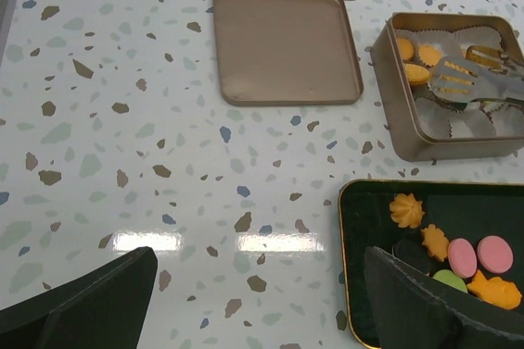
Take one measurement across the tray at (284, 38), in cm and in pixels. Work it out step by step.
Actual size ≈ 18.8 cm
Opposite edges: (216, 45), (353, 42)
Size in the image = √((353 − 216)² + (45 − 42)²) = 137 px
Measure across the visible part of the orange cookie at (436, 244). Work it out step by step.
Actual size ≈ 4.0 cm
Opposite edges: (426, 227), (445, 258)
Size in the image = √((445 − 426)² + (258 − 227)²) = 36 px
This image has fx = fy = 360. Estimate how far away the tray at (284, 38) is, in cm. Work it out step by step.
Distance from the camera = focal length × actual size / size in the image = 360 × 18.8 / 137 = 49.4 cm
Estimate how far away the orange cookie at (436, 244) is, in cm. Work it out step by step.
Distance from the camera = focal length × actual size / size in the image = 360 × 4.0 / 36 = 40.0 cm
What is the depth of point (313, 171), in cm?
42.9
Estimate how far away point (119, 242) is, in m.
0.367
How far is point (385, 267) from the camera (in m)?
0.122
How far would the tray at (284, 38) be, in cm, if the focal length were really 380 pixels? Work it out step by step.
Distance from the camera = focal length × actual size / size in the image = 380 × 18.8 / 137 = 52.1 cm
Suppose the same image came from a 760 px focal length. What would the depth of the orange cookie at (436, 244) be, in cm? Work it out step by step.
Distance from the camera = focal length × actual size / size in the image = 760 × 4.0 / 36 = 84.4 cm
